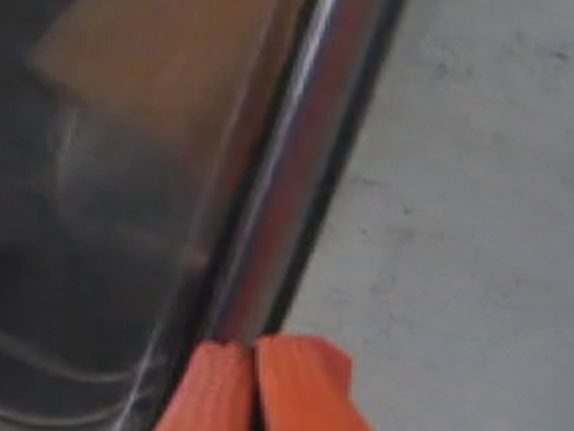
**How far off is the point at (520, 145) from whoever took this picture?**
18.0 cm

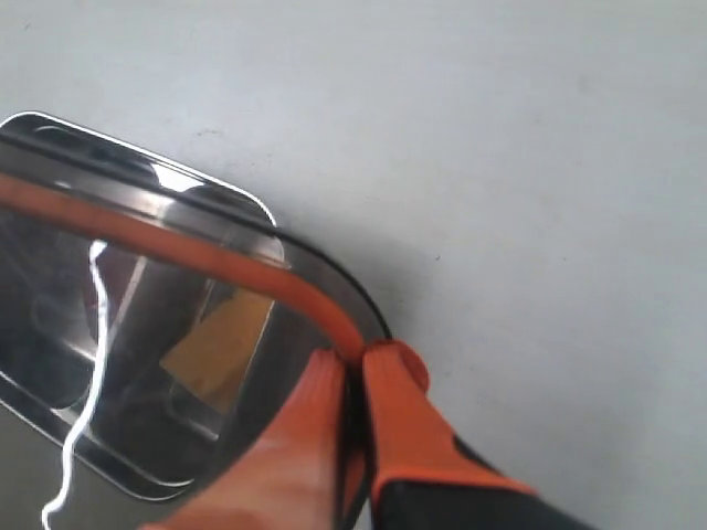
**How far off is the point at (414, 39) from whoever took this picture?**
30.3 cm

